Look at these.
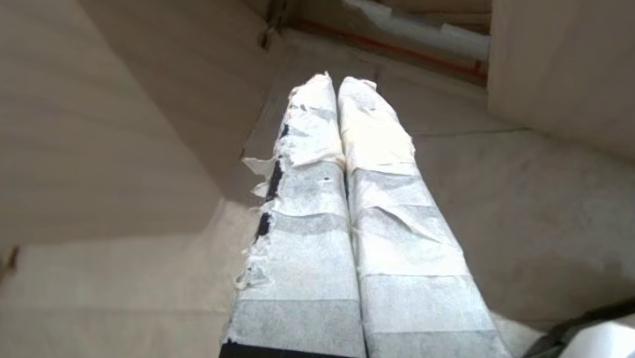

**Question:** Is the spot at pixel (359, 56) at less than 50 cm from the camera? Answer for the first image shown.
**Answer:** no

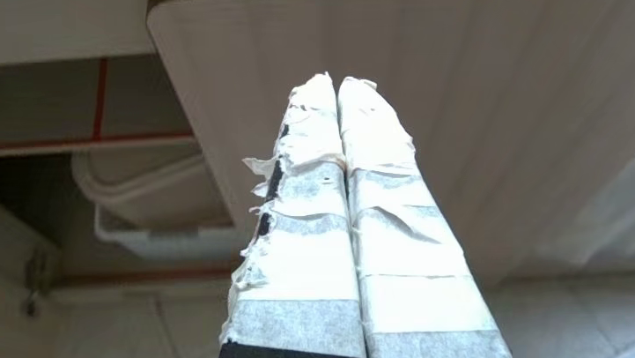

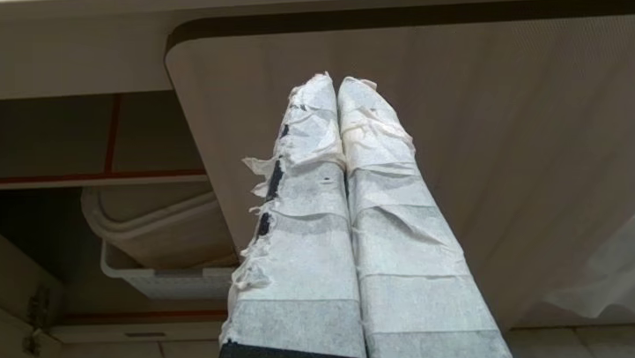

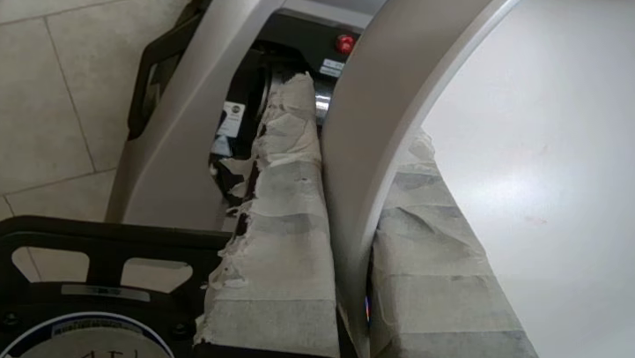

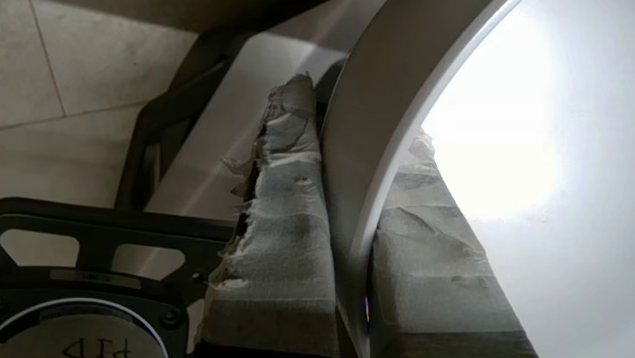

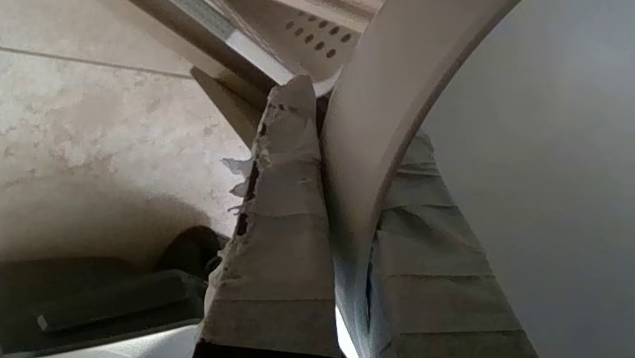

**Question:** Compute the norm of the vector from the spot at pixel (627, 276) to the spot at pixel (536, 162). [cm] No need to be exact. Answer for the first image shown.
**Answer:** 23 cm

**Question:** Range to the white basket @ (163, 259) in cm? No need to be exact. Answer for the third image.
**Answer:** 89 cm

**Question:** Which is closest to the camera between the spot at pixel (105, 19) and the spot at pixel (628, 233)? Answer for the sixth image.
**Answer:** the spot at pixel (628, 233)

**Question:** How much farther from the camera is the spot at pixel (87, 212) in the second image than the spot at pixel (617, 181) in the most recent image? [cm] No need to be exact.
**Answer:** 82 cm

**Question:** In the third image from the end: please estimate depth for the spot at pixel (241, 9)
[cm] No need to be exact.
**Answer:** 84 cm

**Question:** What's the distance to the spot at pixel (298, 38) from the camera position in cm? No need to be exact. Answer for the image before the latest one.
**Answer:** 56 cm

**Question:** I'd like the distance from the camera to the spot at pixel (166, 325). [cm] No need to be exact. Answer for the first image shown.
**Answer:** 120 cm

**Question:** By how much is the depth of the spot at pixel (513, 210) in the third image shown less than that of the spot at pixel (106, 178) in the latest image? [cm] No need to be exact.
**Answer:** 10 cm

